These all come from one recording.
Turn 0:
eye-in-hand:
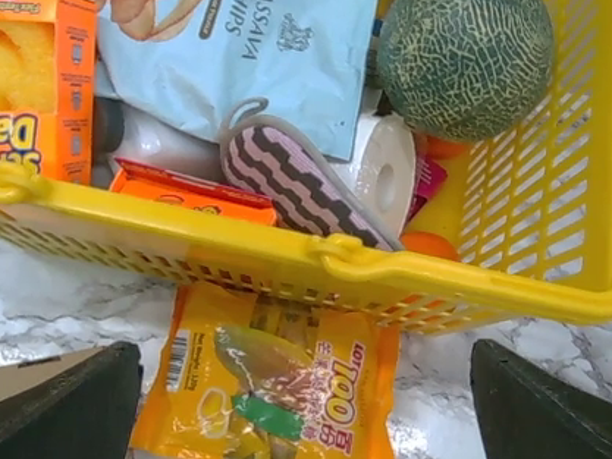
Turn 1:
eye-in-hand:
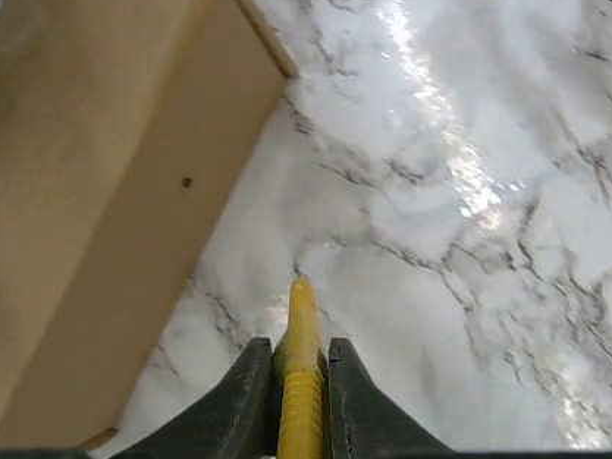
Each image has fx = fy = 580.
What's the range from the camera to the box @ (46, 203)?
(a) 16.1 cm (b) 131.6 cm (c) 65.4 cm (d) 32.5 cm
(a) 16.1 cm
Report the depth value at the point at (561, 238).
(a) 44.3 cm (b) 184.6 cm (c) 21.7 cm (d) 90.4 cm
(c) 21.7 cm
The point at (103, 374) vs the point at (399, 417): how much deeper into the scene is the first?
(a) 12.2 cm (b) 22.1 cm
(a) 12.2 cm
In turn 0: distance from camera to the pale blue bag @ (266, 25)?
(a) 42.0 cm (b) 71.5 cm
(a) 42.0 cm
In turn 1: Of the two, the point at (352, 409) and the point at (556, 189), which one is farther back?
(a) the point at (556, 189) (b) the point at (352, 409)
(a) the point at (556, 189)
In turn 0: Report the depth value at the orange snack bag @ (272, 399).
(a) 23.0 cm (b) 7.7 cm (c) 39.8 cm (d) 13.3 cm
(c) 39.8 cm
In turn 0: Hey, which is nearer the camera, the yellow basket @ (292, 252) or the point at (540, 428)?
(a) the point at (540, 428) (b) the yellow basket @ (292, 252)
(a) the point at (540, 428)
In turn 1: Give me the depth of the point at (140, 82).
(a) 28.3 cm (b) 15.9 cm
(b) 15.9 cm
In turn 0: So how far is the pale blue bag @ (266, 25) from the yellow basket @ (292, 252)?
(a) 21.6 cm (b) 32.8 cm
(a) 21.6 cm
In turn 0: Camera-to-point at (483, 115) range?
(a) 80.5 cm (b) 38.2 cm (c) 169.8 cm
(b) 38.2 cm
